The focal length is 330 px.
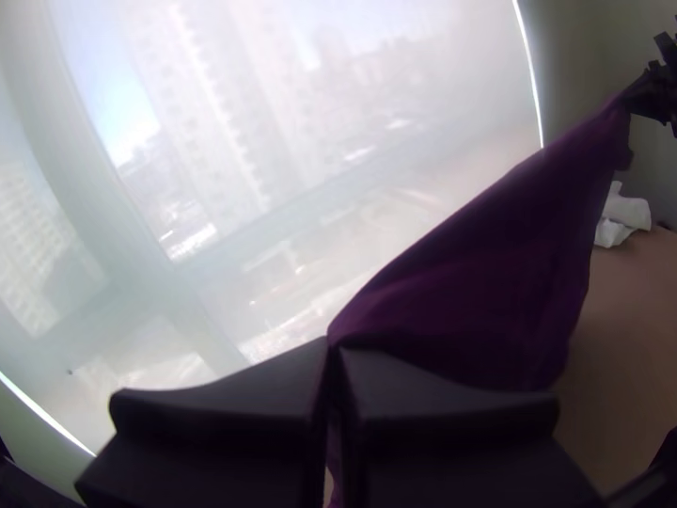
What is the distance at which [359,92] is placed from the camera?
0.664 meters

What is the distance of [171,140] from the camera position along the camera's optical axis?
532mm

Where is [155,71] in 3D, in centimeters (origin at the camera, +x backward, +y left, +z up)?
(-46.3, 33.6, 34.1)

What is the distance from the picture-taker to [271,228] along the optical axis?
27.80 inches

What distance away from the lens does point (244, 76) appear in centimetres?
54.6

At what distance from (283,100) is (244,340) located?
1.896 ft

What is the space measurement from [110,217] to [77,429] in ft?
2.221

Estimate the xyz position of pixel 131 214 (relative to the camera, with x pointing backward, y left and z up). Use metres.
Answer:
(-0.544, 0.408, 0.081)

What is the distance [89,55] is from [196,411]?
2.233 feet

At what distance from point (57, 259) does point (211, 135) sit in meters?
0.416

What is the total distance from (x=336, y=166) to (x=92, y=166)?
1.716ft

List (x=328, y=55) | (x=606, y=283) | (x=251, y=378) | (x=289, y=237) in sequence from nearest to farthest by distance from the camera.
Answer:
(x=251, y=378), (x=606, y=283), (x=328, y=55), (x=289, y=237)

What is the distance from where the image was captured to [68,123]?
411 mm

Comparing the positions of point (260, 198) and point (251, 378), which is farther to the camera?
point (260, 198)

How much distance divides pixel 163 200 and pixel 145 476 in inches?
25.22

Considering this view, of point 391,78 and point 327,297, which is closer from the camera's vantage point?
point 391,78

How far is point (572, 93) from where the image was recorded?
0.819m

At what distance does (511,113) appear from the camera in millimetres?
894

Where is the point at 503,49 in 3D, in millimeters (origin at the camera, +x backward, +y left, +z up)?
(-780, -525, 649)

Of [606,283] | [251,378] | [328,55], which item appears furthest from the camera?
[328,55]

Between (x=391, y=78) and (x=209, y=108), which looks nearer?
(x=209, y=108)

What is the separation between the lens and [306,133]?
0.653 m

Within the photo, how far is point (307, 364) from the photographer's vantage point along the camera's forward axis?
7.3 centimetres
